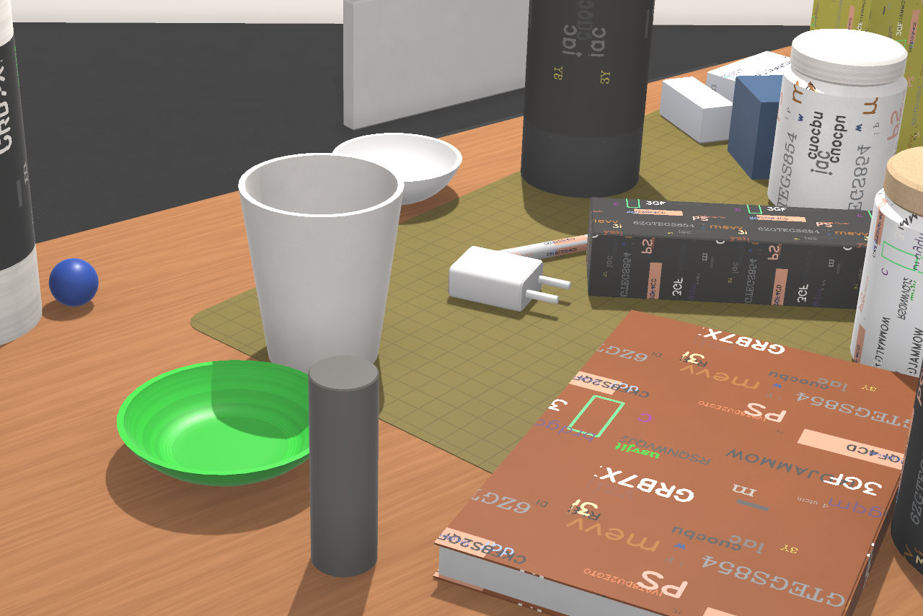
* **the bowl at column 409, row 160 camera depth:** 989 mm
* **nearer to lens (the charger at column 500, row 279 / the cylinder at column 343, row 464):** The cylinder
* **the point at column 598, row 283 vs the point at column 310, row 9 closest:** The point at column 598, row 283
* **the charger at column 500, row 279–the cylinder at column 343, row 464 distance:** 249 mm
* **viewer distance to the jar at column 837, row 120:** 906 mm
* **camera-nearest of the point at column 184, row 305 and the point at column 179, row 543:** The point at column 179, row 543
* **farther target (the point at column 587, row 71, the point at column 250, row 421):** The point at column 587, row 71
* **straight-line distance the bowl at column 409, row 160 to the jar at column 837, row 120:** 264 mm
